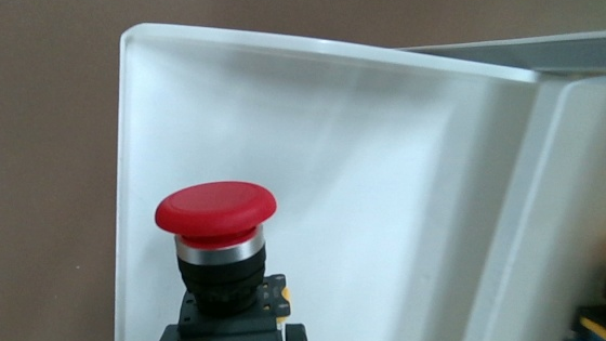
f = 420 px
* **width of the red button @ (214, 215) in scene (inches):** 1.5
* **the red button @ (214, 215) depth (from camera) (inches):** 5.1
